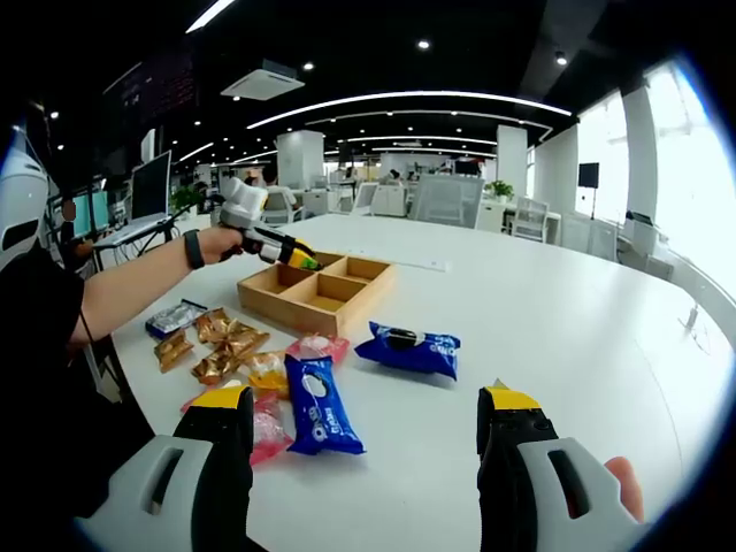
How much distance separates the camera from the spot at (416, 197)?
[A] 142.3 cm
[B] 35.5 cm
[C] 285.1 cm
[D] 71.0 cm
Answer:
A
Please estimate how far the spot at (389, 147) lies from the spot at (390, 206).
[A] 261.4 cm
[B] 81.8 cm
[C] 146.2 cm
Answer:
C
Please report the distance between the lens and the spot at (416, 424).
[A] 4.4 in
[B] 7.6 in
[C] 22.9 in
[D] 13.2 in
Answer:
B
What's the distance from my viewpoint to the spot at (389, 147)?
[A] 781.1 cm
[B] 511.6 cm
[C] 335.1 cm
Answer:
B
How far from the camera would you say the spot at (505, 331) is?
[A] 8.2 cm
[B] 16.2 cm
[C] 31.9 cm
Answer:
C
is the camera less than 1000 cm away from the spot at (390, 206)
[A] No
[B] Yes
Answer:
B
